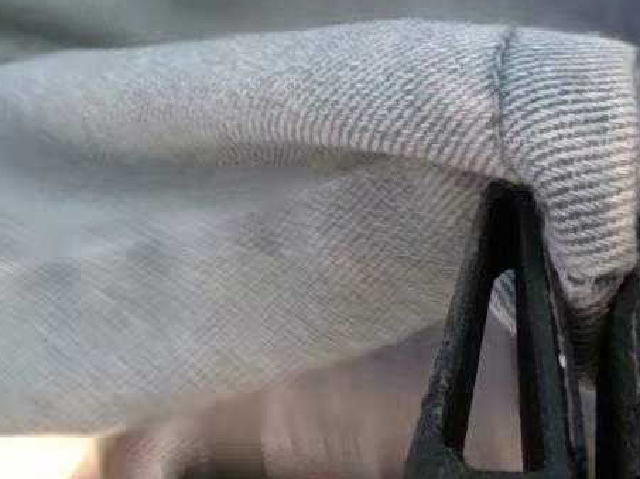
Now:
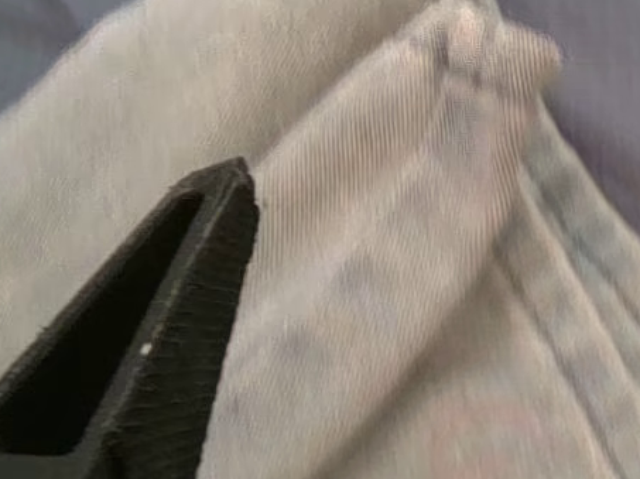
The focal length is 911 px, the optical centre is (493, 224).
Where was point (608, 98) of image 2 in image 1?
out of view
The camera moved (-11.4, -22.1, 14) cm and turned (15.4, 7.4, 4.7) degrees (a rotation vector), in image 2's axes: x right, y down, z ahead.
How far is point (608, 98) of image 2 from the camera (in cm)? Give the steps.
Same point in image 1: out of view, so can't triangulate
Depth ≈ 26.1 cm
